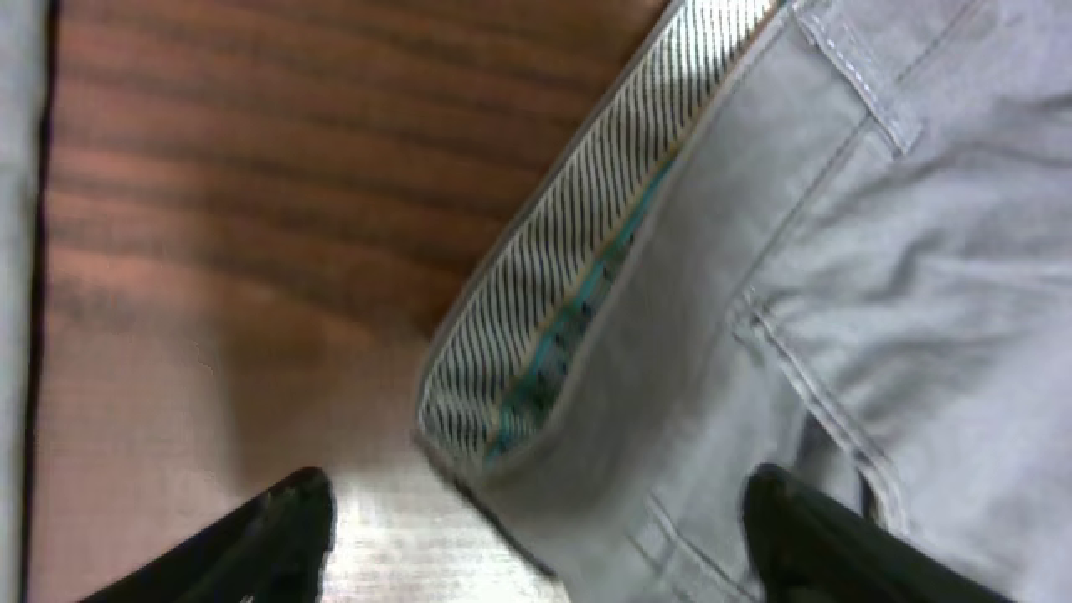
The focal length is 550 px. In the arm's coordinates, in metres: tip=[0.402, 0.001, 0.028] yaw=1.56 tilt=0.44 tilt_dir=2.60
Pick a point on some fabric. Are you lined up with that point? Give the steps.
Fabric: at (828, 334)
Where the gripper would land: (505, 437)
Error right in the image ≈ 0.088 m
Error up in the image ≈ 0.022 m
Image right, in the arm's axes = (cos(yaw), sin(yaw)) = (cos(1.56), sin(1.56)) = (0.011, 1.000)
Image up, in the arm's axes = (-sin(yaw), cos(yaw)) = (-1.000, 0.011)
Move = error right · image right + error up · image up = 0.088 · (0.011, 1.000) + 0.022 · (-1.000, 0.011) = (-0.021, 0.088) m
Goal = tip + move = (0.402, 0.001) + (-0.021, 0.088) = (0.381, 0.089) m
Length of the move = √((-0.021)² + 0.088²) = 0.090 m
Lined up (within 0.02 m)? 0.090 ≥ 0.02, so no
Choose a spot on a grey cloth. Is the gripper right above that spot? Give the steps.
Grey cloth: at (20, 185)
Where the gripper would land: (505, 437)
Error right in the image ≈ -0.093 m
Error up in the image ≈ 0.054 m
Image right, in the arm's axes = (cos(yaw), sin(yaw)) = (cos(1.56), sin(1.56)) = (0.011, 1.000)
Image up, in the arm's axes = (-sin(yaw), cos(yaw)) = (-1.000, 0.011)
Move = error right · image right + error up · image up = -0.093 · (0.011, 1.000) + 0.054 · (-1.000, 0.011) = (-0.055, -0.092) m
Goal = tip + move = (0.402, 0.001) + (-0.055, -0.092) = (0.347, -0.091) m
Length of the move = √((-0.055)² + (-0.092)²) = 0.107 m
Lined up (within 0.02 m)? 0.107 ≥ 0.02, so no
